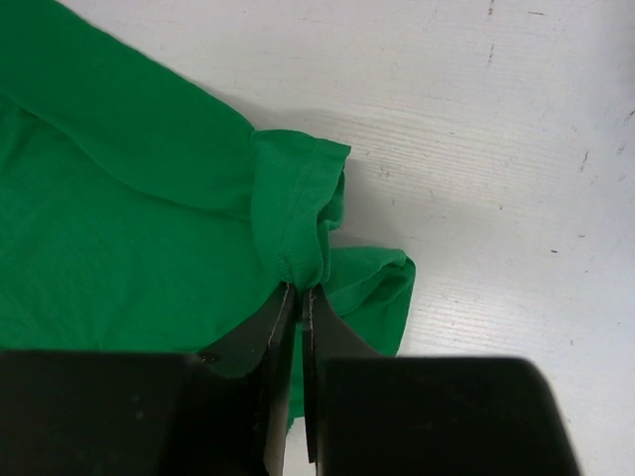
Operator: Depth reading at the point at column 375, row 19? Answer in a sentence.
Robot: The camera is separated from the point at column 375, row 19 by 29.3 cm.
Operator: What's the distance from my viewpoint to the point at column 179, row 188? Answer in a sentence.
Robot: The distance from the camera to the point at column 179, row 188 is 33.4 cm.
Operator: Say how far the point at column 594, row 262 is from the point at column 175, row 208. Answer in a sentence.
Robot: The actual distance between the point at column 594, row 262 and the point at column 175, row 208 is close to 34.3 cm.
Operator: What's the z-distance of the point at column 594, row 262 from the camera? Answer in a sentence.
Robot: Relative to the camera, the point at column 594, row 262 sits at a depth of 28.9 cm.
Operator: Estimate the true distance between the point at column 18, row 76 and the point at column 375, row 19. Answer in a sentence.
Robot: The 3D distance between the point at column 18, row 76 and the point at column 375, row 19 comes to 32.0 cm.
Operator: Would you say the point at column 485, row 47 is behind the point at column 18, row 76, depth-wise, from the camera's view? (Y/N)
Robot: N
